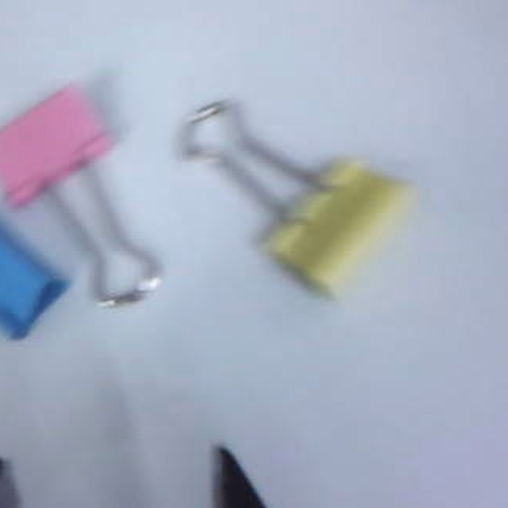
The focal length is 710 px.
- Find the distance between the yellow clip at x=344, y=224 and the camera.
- 14.2 cm.
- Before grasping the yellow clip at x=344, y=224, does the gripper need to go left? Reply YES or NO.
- NO.
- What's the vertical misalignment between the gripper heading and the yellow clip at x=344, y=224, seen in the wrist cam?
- Up by 0.4 cm.
